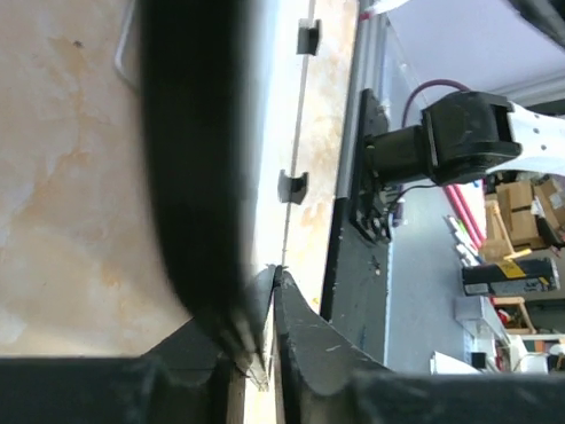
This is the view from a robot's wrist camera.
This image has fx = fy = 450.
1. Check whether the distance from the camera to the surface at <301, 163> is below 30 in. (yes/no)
yes
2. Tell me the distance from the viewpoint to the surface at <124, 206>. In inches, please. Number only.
9.2
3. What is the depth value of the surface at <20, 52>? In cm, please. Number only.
19.8
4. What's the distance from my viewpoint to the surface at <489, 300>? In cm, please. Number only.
87.8
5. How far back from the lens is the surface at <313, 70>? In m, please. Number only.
0.468
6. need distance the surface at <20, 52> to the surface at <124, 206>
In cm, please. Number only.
8.7
